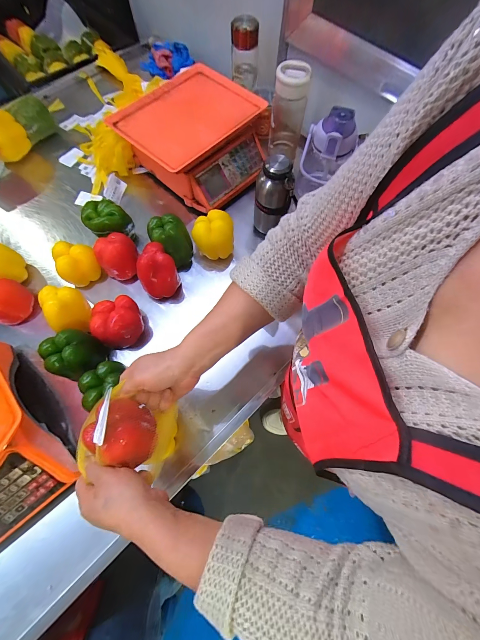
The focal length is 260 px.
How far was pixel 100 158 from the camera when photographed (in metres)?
0.681

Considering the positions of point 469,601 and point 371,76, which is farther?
point 371,76

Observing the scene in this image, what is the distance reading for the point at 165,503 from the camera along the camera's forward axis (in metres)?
0.294

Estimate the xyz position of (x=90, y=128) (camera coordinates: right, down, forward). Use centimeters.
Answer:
(-44.3, -57.0, 77.7)

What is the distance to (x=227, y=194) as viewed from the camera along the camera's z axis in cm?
64.4

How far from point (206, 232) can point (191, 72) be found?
0.476 m

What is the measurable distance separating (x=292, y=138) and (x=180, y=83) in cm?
30.6

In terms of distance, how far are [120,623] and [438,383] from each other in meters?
0.686

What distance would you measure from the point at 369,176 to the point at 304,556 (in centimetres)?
35.3

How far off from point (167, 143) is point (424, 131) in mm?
766

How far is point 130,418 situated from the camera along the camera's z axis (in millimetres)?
330

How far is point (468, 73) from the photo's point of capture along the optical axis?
0.143 m

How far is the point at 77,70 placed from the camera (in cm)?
90.3

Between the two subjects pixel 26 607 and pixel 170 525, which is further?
pixel 26 607

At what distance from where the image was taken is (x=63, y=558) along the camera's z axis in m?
0.400

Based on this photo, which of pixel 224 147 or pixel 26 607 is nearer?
pixel 26 607

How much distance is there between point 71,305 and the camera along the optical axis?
470 mm

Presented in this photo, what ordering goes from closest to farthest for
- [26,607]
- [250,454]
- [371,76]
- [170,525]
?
[170,525] < [26,607] < [371,76] < [250,454]

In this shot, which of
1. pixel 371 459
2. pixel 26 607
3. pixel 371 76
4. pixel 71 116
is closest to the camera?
pixel 371 459

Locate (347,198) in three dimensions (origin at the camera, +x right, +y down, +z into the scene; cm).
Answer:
(9.8, -11.1, 24.0)

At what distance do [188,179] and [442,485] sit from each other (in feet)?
2.130

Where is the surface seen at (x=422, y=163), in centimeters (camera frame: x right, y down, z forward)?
(11.8, -10.1, 16.9)

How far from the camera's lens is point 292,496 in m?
1.175
